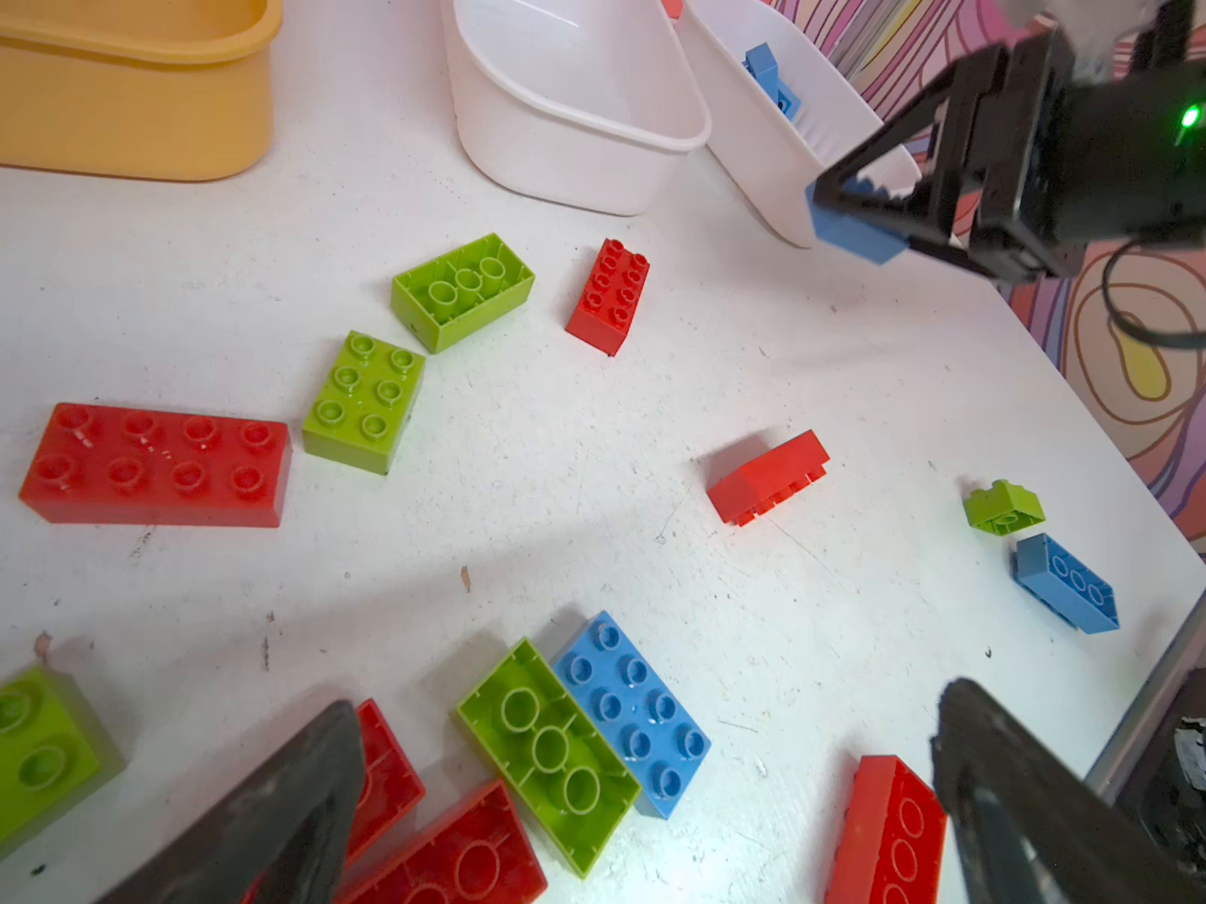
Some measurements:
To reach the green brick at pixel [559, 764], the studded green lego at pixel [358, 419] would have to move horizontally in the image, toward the right.
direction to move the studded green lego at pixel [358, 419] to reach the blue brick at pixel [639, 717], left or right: right
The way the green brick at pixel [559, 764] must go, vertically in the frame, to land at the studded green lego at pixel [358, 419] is up.
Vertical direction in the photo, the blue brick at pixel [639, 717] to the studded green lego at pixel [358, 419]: up.
